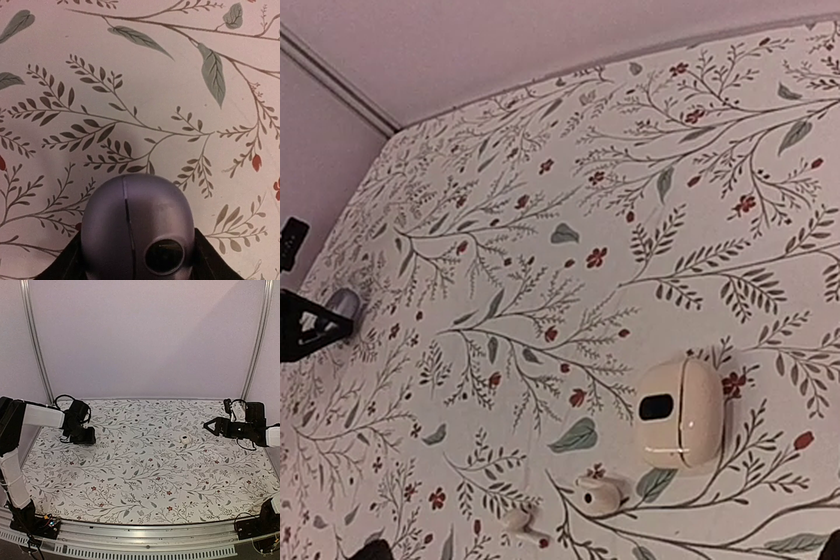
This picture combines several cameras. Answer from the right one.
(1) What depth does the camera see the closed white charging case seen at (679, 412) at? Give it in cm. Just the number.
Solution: 22.9
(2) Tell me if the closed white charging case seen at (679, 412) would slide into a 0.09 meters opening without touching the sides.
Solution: yes
